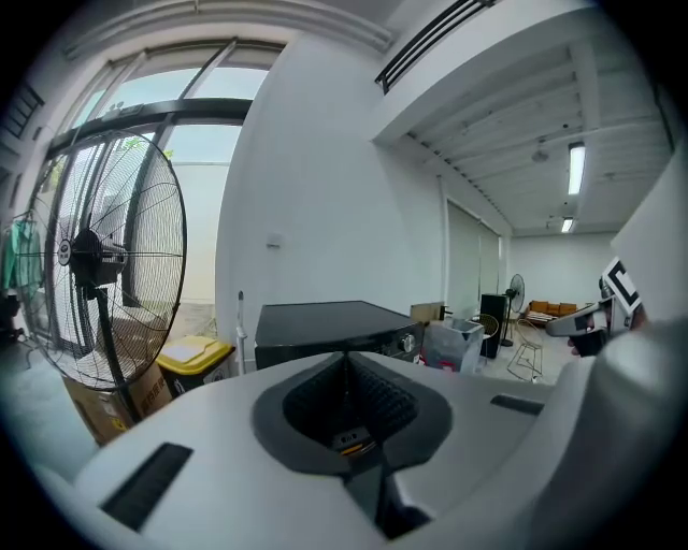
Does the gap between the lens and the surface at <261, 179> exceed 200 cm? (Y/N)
N
